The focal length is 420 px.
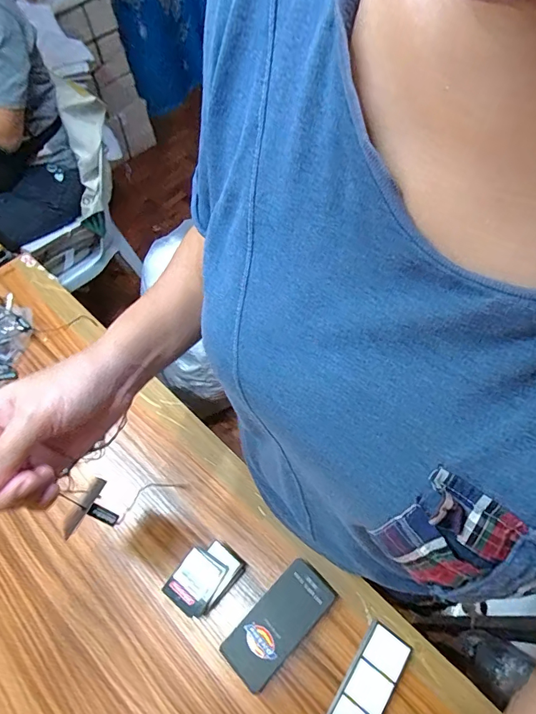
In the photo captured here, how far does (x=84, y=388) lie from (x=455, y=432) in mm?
209

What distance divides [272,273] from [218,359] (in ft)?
0.223

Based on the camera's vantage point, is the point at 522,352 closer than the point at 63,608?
Yes

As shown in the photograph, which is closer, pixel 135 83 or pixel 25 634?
pixel 25 634

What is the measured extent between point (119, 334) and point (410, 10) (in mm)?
247

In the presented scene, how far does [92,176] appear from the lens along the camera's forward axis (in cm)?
116.4

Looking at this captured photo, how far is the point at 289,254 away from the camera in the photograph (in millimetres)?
210

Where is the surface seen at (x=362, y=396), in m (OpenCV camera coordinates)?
(0.045, 0.019, 0.199)

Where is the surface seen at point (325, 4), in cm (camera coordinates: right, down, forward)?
(2.2, -13.6, 16.0)

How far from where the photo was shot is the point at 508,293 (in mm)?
142

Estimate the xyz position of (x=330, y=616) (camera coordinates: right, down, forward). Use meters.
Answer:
(0.062, 0.260, 0.417)

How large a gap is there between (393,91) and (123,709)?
512 millimetres

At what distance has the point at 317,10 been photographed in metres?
0.165

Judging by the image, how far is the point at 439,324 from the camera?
0.544ft

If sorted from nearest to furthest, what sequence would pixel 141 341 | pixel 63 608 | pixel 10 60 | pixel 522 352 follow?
pixel 522 352
pixel 141 341
pixel 63 608
pixel 10 60

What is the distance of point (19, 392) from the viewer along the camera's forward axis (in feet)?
0.815

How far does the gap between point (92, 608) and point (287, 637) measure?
203mm

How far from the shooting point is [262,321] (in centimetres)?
22.9

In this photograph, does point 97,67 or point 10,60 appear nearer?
point 10,60

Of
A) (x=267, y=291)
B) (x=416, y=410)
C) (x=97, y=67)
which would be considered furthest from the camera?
(x=97, y=67)

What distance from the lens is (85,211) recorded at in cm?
121.4

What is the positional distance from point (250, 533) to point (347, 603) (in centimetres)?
12.1

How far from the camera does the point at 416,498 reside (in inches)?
7.25
